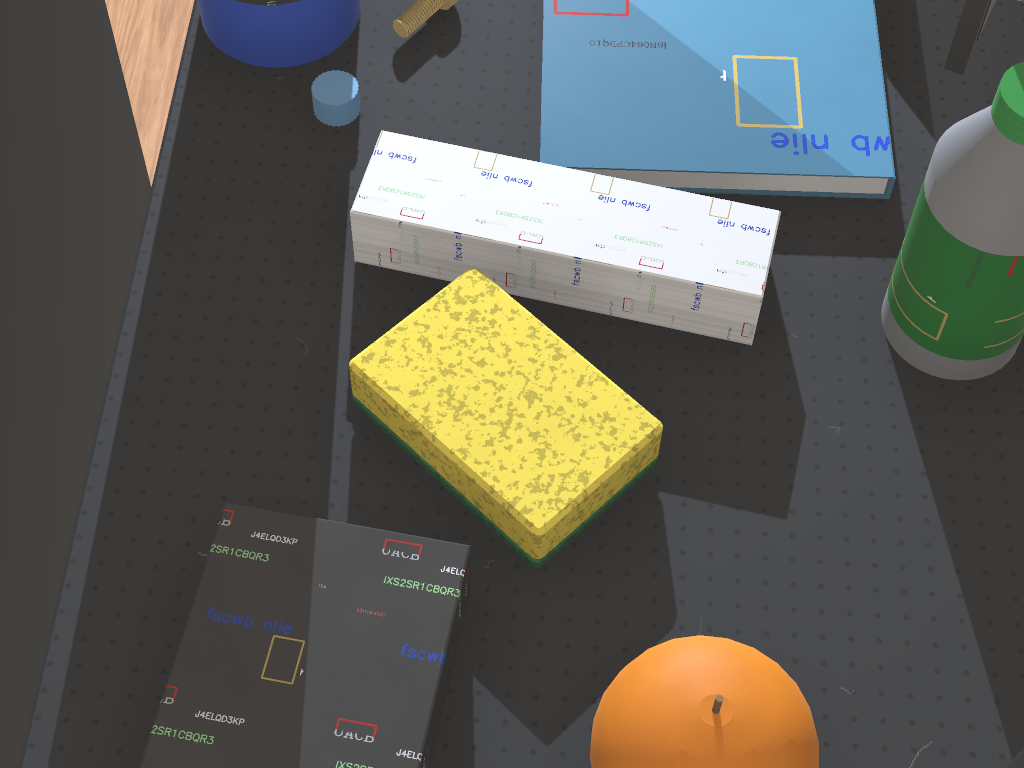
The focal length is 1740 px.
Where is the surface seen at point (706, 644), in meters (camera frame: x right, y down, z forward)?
(0.066, 0.088, 0.587)

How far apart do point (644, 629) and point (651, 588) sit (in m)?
0.02

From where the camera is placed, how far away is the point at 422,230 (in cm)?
71.8

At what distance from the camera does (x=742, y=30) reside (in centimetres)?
80.6

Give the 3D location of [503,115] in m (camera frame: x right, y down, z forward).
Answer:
(-0.004, -0.123, 0.796)

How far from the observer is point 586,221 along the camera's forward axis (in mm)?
719

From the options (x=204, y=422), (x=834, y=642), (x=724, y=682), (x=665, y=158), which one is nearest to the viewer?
(x=724, y=682)

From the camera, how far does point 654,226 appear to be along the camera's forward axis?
2.355 feet

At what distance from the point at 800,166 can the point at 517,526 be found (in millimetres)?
222

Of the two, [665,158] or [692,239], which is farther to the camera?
[665,158]

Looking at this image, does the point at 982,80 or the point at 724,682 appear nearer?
the point at 724,682

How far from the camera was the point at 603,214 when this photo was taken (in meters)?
0.72

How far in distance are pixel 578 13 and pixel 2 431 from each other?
0.57 metres

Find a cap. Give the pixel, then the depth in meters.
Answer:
(336, 98), 0.781 meters

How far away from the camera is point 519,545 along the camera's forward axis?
26.23 inches

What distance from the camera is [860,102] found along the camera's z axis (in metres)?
0.78

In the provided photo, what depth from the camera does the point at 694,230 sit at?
717mm

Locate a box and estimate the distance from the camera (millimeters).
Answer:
[565, 236], 714 millimeters

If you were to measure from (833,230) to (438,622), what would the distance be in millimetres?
269
